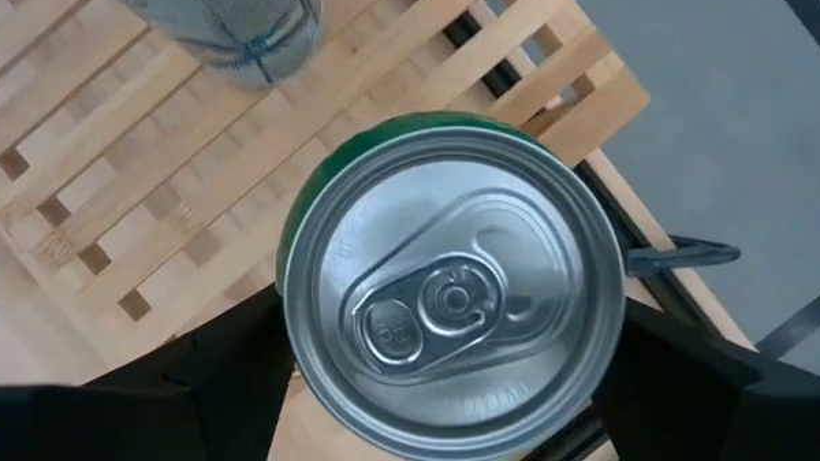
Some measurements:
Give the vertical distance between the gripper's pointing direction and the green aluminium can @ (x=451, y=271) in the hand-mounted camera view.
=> up 1.8 cm
